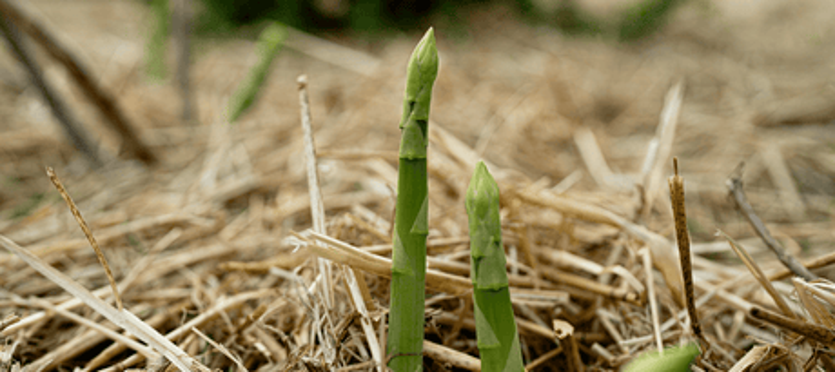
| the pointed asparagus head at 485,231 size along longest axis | 0.047 m |
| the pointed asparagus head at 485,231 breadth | 0.011 m |
